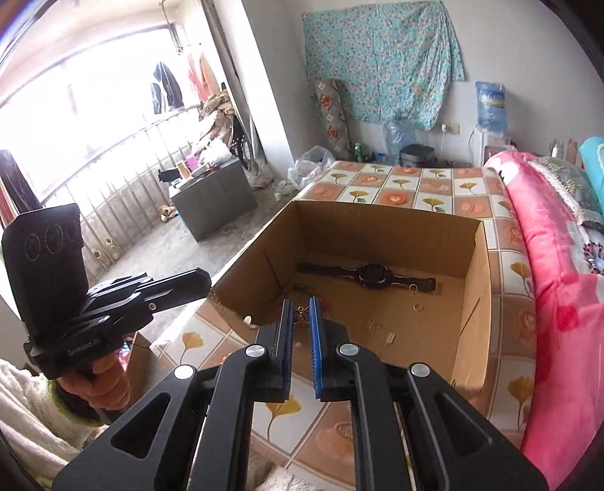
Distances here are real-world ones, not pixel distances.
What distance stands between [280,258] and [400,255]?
0.192 meters

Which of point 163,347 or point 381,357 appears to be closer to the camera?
point 381,357

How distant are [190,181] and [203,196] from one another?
0.475ft

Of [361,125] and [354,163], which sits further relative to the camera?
[361,125]

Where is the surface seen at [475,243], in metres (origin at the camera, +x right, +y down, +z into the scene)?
(0.240, -0.009, 0.251)

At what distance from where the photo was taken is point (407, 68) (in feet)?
4.074

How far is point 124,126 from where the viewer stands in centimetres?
160.1

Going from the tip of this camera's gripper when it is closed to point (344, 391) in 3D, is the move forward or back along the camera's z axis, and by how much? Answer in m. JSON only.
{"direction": "back", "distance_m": 0.063}

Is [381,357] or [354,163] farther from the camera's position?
[354,163]

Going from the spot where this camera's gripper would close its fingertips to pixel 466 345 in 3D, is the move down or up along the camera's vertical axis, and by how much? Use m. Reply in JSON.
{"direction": "down", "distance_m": 0.067}

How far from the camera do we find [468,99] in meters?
1.138

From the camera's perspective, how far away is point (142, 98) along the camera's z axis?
5.273 ft

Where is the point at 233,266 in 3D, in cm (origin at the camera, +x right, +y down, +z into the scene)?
(-8.5, 2.1, 29.3)

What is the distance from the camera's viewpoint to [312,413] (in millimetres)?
226

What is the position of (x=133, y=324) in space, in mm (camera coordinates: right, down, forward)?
(-95, 43, 103)

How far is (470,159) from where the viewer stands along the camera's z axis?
1.448 metres

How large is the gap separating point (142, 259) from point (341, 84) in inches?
90.19

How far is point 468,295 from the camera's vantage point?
0.823 feet

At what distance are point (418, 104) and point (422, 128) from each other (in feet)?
0.673

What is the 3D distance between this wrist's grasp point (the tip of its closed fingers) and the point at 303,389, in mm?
185

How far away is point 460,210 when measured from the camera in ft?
1.376

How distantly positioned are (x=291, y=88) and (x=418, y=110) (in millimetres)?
1044

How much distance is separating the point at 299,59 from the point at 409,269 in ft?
6.747

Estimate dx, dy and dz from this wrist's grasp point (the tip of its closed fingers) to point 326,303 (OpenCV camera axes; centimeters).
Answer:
(4.0, 4.5, 21.5)

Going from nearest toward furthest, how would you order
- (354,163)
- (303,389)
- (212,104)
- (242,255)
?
(303,389), (242,255), (354,163), (212,104)

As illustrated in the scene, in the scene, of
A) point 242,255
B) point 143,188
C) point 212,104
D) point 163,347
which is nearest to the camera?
point 242,255

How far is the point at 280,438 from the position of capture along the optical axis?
0.207 metres
